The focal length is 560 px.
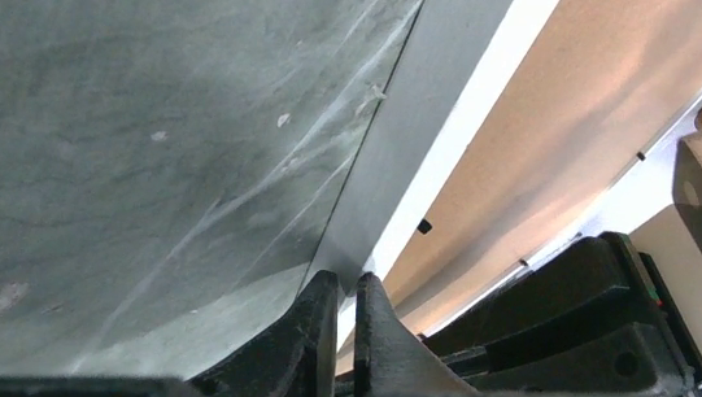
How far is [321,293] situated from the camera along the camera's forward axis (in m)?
0.122

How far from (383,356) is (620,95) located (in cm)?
19.4

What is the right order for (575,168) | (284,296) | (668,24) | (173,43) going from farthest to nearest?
(575,168), (668,24), (284,296), (173,43)

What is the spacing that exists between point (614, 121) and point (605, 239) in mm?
91

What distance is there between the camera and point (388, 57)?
0.336 feet

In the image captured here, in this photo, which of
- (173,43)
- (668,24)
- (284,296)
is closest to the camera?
(173,43)

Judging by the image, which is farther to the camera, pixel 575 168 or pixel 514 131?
pixel 575 168

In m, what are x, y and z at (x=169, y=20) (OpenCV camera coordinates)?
(-0.021, -0.020, 0.065)

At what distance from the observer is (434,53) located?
98mm

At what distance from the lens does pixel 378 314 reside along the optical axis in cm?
10.8

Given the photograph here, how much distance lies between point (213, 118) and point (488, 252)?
25.8cm

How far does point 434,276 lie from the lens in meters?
0.276

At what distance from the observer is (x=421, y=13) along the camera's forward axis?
0.097 meters

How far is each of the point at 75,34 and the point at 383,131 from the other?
67 millimetres

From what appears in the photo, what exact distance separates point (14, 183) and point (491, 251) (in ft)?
0.925

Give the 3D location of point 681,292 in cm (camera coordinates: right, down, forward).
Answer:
(11.4, 3.3, 18.8)

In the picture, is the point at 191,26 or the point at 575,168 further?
the point at 575,168

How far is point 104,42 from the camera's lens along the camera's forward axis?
6.2cm

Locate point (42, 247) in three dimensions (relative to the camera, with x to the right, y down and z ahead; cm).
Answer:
(-4.3, 0.7, 8.0)

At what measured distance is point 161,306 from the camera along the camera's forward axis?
11.8 centimetres

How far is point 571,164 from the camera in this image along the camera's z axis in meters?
0.277

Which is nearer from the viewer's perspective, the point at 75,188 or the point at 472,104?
the point at 75,188
